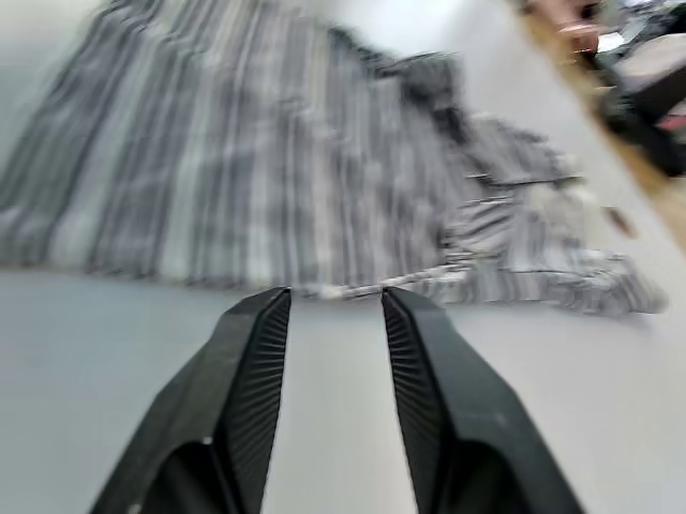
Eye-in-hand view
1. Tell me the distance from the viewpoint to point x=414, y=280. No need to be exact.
21 cm.
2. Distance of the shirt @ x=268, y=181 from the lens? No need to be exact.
19 cm.
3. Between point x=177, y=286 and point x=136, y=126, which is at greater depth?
Point x=136, y=126.
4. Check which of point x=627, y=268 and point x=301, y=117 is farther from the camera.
Point x=627, y=268.
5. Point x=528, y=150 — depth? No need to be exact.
35 cm.
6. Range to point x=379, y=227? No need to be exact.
22 cm.
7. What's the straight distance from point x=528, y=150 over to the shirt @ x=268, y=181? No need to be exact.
31 cm.
